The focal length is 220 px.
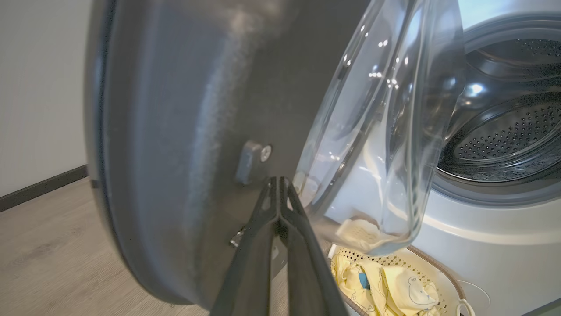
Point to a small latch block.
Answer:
(250, 160)

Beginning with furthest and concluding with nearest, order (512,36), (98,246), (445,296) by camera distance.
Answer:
(98,246) → (445,296) → (512,36)

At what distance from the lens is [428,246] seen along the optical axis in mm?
494

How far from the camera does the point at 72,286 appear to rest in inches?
18.54

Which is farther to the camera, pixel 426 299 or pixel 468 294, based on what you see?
pixel 468 294

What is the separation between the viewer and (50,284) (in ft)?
1.526

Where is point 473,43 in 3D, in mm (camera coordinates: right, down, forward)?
(301, -172, 314)

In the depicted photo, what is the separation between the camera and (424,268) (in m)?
0.495

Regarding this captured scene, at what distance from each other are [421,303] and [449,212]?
7.62 inches

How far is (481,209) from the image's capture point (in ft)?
1.355

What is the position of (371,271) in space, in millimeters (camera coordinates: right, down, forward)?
(211, 267, 481)

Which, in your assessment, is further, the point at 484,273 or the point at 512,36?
the point at 484,273

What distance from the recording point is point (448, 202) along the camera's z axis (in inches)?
17.54

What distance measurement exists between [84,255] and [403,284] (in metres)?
0.775

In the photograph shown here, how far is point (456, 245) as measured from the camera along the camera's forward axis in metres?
0.454

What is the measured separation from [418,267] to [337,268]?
7.68 inches

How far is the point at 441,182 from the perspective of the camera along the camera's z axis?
44.4 centimetres

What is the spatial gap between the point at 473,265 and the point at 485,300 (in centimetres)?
10.9
